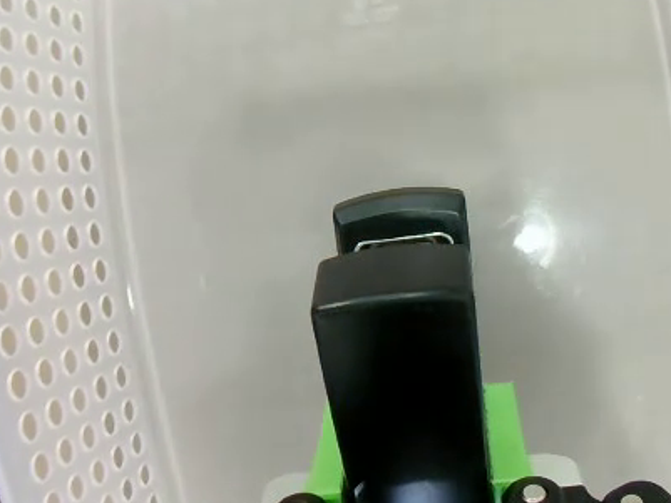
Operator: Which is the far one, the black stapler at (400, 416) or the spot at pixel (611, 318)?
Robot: the spot at pixel (611, 318)
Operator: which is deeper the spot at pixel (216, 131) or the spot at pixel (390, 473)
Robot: the spot at pixel (216, 131)
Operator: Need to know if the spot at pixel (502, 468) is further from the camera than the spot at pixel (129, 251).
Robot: no
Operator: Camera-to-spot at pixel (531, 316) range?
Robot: 17.9 cm
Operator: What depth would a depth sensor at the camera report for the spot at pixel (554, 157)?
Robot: 17.3 cm
